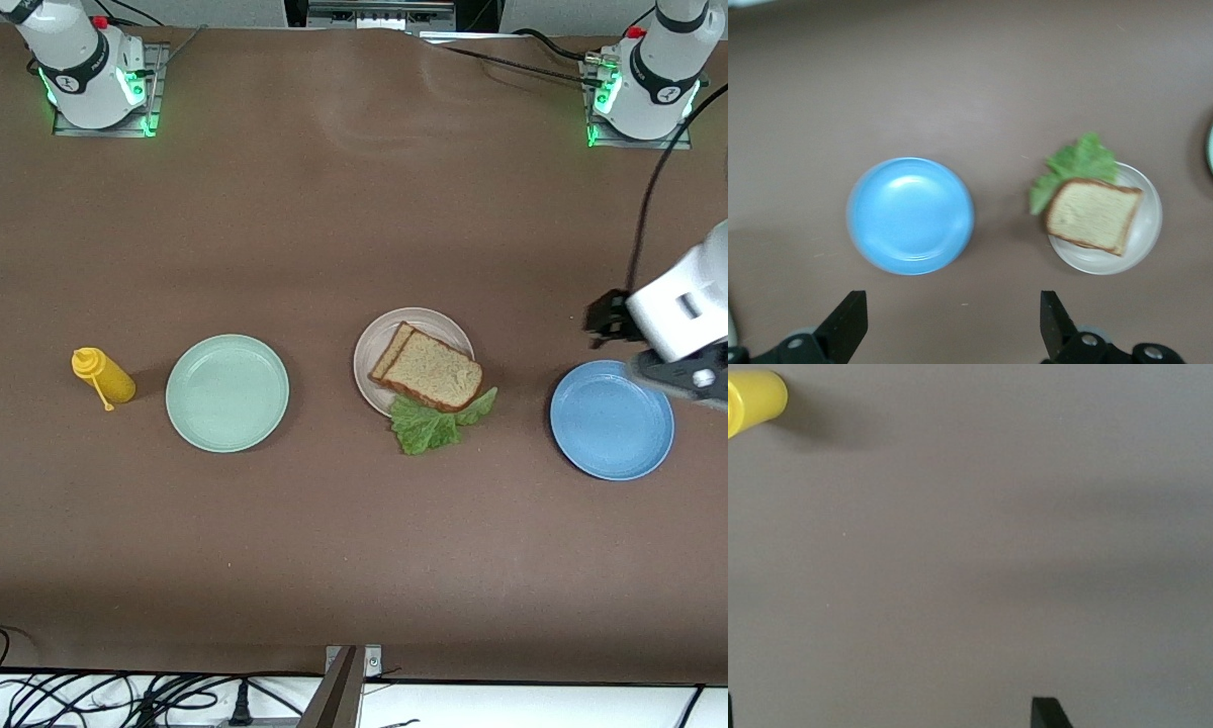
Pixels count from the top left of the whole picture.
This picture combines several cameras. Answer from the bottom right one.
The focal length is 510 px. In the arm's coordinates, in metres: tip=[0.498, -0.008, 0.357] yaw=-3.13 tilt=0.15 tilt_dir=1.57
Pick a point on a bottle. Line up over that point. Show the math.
Bottle: at (732, 404)
Where the gripper would land: (905, 488)
Offset right in the image ≈ -0.115 m
Offset up in the image ≈ 0.088 m
Image right, in the arm's axes = (cos(yaw), sin(yaw)) = (cos(-3.13), sin(-3.13)) = (-1.000, -0.012)
Image up, in the arm's axes = (-sin(yaw), cos(yaw)) = (0.012, -1.000)
Move = offset right × image right + offset up × image up = -0.115 × (-1.000, -0.012) + 0.088 × (0.012, -1.000) = (0.116, -0.087) m
New position = tip + move = (0.498, -0.008) + (0.116, -0.087) = (0.614, -0.095) m
Length of the move = √(0.116² + (-0.087)²) = 0.145 m
Lined up to begin with (within 0.02 m)? 0.145 ≥ 0.02, so no
